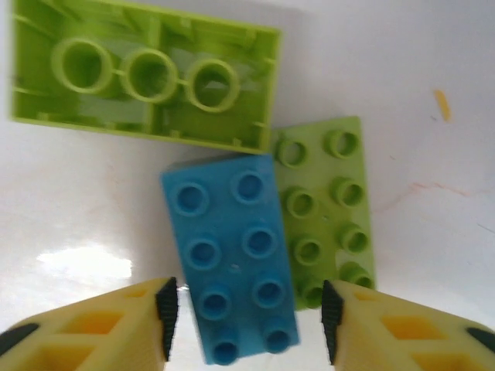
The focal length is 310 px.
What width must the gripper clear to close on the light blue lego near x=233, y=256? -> About 30 millimeters
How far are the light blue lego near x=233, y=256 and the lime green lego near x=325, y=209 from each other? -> About 34 millimeters
